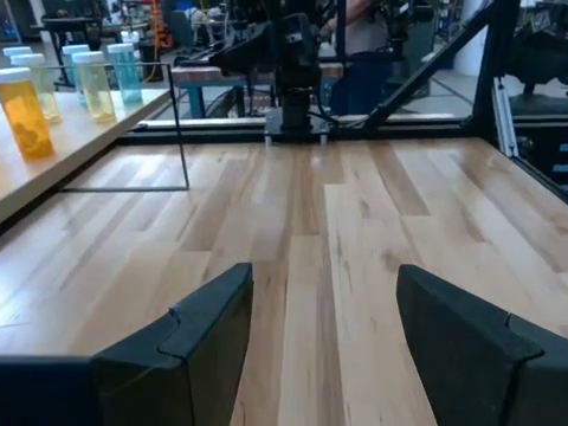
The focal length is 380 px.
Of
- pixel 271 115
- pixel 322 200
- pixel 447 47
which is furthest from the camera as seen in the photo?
pixel 271 115

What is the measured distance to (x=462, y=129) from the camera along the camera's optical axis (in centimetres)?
71.9

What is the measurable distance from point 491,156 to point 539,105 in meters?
1.697

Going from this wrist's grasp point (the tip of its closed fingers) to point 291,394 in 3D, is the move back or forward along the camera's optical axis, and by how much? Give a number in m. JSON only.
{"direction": "forward", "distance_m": 0.157}

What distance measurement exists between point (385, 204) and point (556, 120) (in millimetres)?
480

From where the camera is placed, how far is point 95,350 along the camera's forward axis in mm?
311

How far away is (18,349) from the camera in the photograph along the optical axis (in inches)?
12.44

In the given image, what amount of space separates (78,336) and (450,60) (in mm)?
682

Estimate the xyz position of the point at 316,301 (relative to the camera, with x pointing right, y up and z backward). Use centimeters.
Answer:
(3.0, -8.0, -34.8)

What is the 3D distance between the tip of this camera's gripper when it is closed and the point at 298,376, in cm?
19.7

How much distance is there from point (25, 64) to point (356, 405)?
0.398 metres

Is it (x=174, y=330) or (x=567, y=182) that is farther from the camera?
(x=567, y=182)

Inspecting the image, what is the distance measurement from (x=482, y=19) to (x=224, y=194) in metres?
0.515

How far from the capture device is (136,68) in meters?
0.440

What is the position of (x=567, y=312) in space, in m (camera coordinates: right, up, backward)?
(0.242, -0.085, -0.315)

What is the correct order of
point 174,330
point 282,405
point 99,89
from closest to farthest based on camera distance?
point 174,330
point 282,405
point 99,89

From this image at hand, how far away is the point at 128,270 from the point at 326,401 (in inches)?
9.83

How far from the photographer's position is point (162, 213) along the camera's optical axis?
20.11 inches

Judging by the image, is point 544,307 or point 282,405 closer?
point 282,405

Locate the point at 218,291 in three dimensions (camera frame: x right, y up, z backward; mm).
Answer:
(-14, -17, -85)

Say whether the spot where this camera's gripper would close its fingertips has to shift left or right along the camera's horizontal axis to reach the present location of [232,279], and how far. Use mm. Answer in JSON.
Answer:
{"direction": "left", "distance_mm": 26}

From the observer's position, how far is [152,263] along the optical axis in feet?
1.356

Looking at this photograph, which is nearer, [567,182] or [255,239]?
[255,239]

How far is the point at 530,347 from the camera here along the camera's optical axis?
6.1 centimetres

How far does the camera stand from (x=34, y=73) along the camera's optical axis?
0.357 m

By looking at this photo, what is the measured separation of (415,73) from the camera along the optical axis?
68.2 centimetres

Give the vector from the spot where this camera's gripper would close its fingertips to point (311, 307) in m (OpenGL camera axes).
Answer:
(0.011, -0.064, -0.234)
